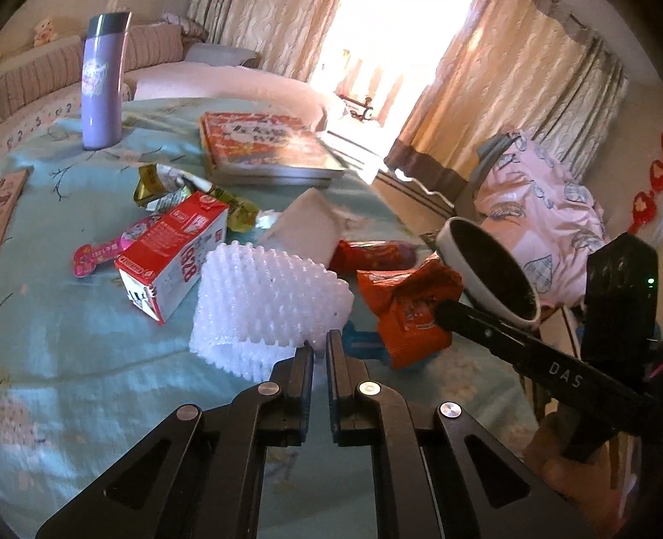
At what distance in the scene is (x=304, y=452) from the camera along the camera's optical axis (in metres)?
0.127

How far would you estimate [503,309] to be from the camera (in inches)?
9.95

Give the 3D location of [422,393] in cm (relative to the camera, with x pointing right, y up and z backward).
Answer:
(7.1, -9.5, -18.0)

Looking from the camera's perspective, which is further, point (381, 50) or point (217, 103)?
point (381, 50)

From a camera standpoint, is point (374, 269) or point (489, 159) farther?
point (489, 159)

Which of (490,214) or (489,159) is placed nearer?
(490,214)

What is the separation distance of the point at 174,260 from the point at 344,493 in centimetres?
17.0

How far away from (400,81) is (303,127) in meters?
3.082

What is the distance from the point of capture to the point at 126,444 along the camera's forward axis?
8.7 centimetres

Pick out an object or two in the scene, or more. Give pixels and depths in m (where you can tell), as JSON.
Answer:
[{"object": "green-gold foil packet", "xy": [175, 187], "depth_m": 0.183}, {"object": "purple flask", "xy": [100, 82]}, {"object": "blue floral cloth", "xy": [72, 354]}, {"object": "white foam net sleeve", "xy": [269, 309]}, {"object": "pink wrapper", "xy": [102, 251], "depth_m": 0.146}]

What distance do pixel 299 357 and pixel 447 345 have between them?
102 millimetres

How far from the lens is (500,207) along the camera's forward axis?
113.9cm

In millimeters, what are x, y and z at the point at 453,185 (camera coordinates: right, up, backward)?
(958, 649, -1830)

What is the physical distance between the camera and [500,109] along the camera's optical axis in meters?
1.339

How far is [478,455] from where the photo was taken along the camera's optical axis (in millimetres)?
49

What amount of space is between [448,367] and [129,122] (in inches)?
20.97

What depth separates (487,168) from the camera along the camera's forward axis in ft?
4.581

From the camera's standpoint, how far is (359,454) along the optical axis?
13.4 centimetres
